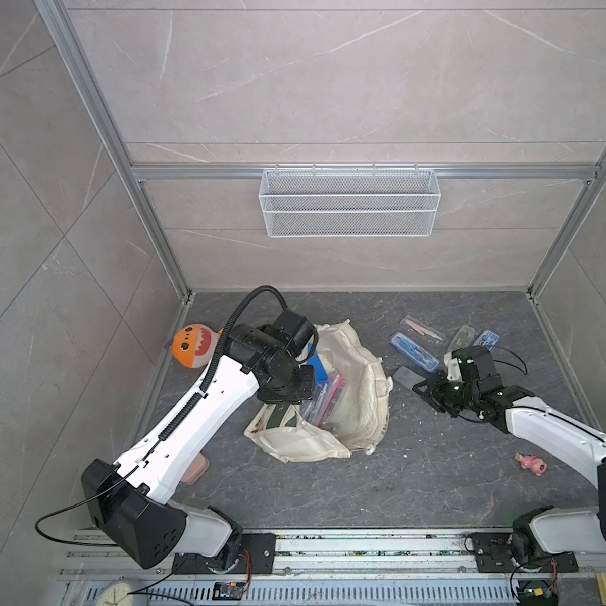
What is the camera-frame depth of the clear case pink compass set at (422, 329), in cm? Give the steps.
Edges: (401, 318), (444, 340)
True size: about 14.3 cm
Apparent size = sqrt((444 - 401)^2 + (340 - 318)^2) = 48 px
Focal length: about 370 px
Depth = focal length * true size / apparent size = 370 * 14.3 / 48 = 110.2 cm
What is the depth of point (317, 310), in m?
1.18
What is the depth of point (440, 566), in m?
0.74
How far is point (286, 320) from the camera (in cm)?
58.6
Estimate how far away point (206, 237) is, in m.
1.11
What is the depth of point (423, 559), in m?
0.75
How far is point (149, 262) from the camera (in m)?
1.07
